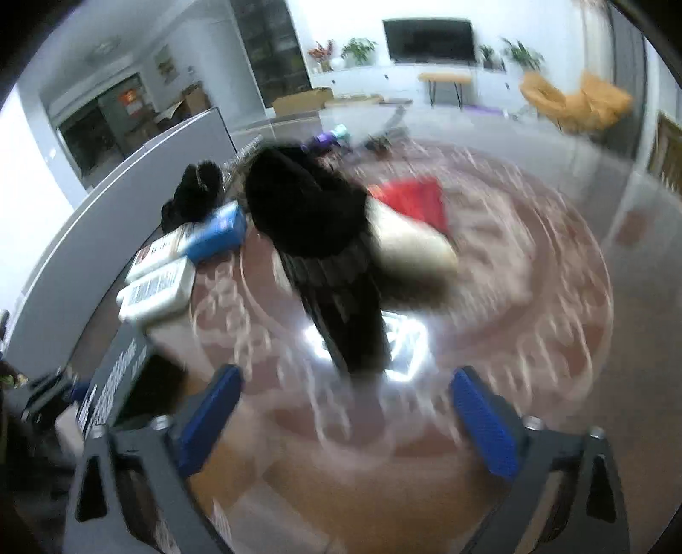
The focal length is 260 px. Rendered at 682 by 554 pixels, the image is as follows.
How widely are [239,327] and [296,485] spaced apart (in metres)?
0.085

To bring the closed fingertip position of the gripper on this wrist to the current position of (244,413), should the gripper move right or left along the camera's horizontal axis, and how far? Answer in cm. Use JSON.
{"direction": "left", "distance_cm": 4.6}

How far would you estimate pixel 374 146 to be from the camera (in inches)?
9.47

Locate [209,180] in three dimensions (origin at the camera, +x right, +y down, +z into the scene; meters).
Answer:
(-0.116, -0.096, 0.190)

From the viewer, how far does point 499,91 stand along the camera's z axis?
61.51 inches

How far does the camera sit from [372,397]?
99 millimetres

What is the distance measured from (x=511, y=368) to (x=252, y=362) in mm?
118

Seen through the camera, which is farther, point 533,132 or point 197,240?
point 533,132

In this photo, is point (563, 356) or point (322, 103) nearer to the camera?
point (563, 356)

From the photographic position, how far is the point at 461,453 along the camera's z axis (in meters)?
0.078

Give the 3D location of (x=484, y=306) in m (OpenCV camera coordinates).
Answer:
(0.066, 0.007, 0.113)

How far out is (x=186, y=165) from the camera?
1.023 feet

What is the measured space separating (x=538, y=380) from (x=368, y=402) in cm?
7.5

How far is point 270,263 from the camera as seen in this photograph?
15.9 cm

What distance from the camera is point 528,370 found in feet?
0.295

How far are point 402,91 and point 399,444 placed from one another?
2.887 metres

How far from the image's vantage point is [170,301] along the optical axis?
0.494 ft

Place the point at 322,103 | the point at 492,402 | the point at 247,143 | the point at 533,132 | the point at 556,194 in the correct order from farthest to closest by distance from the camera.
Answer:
the point at 322,103
the point at 247,143
the point at 533,132
the point at 556,194
the point at 492,402

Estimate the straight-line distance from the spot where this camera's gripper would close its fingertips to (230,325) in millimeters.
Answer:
67

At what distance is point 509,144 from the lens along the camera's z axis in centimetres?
21.6

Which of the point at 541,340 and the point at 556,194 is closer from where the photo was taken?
the point at 541,340

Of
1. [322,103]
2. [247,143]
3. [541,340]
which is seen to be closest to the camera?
[541,340]

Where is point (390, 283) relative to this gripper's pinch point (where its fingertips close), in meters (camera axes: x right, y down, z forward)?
(0.021, -0.041, 0.003)

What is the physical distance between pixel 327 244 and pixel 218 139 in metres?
0.410

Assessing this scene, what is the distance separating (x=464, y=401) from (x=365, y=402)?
3.9cm

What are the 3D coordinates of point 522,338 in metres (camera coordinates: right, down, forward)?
(0.080, 0.021, 0.099)

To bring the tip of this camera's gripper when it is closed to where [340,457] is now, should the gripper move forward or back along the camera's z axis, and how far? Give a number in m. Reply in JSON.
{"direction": "back", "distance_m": 0.042}
